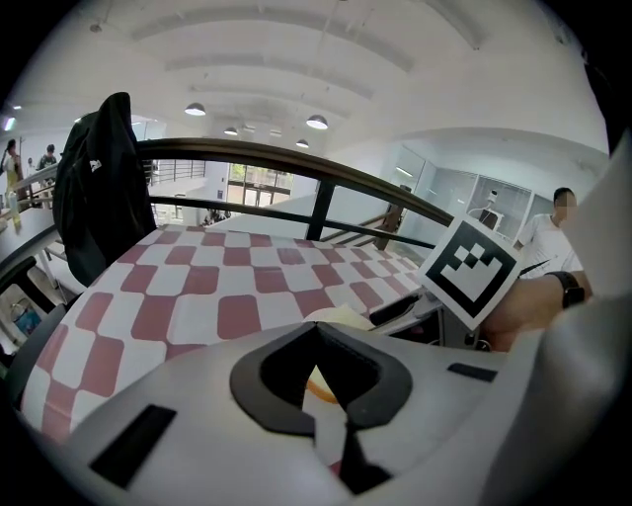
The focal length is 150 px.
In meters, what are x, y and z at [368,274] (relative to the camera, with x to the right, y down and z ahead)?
(0.157, 0.069, 0.426)

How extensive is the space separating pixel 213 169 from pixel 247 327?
293.40 inches

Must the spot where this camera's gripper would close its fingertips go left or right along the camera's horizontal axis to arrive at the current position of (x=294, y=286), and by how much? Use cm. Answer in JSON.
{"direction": "left", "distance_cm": 5.2}

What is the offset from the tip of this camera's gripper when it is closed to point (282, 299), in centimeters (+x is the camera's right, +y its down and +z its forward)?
(-6.8, 3.6, 15.1)

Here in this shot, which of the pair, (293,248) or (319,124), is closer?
(293,248)

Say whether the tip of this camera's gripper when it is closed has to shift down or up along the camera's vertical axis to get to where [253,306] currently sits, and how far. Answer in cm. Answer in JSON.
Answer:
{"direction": "down", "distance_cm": 3.9}

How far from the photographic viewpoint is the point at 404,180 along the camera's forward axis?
3.085 metres

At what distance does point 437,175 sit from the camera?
294.0 cm

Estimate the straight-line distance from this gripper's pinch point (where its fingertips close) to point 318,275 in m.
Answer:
0.248

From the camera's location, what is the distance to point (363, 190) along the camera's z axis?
0.550 meters

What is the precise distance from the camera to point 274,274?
0.318 meters

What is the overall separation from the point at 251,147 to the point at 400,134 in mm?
2893

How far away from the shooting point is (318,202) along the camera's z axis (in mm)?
555

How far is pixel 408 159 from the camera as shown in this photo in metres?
2.818

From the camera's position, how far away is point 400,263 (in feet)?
1.868

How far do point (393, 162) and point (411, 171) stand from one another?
775mm

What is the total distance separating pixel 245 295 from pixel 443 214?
3.335 feet

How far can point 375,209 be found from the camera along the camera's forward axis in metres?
2.172

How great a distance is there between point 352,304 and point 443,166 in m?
4.457

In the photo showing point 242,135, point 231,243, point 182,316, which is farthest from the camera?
point 242,135

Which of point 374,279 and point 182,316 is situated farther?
point 374,279

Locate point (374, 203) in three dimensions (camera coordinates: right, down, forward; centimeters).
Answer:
(90.0, -73.6, 213.3)

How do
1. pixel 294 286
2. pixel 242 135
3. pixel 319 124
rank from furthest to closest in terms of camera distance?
pixel 242 135 > pixel 319 124 > pixel 294 286

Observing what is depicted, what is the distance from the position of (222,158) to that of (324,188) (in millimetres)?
372

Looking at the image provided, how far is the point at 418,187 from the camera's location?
3164mm

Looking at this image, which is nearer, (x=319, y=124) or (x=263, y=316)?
(x=263, y=316)

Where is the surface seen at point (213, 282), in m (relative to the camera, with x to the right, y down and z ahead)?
(-0.192, 0.058, 0.246)
